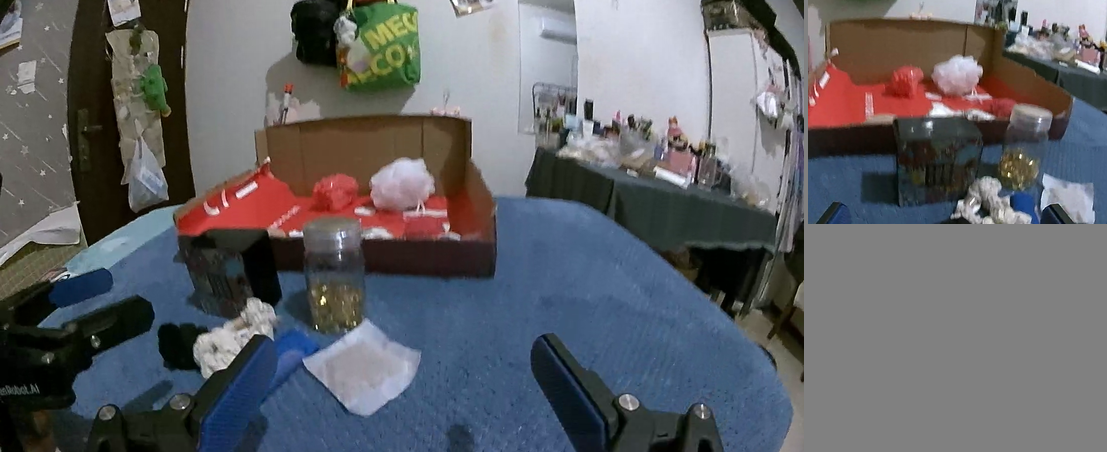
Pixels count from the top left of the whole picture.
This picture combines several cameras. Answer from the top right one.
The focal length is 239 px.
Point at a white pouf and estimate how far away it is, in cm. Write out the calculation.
Location: (956, 80)
Endpoints: (950, 58), (967, 95)
Size in pixels = sqrt((967 - 950)**2 + (95 - 58)**2) = 41 px
Physical size ~ 7.6 cm
Depth = focal length * physical size / size in pixels = 239 * 7.6 / 41 = 44.3 cm
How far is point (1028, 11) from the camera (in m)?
1.360
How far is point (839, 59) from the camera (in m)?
0.417
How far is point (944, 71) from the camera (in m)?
0.424
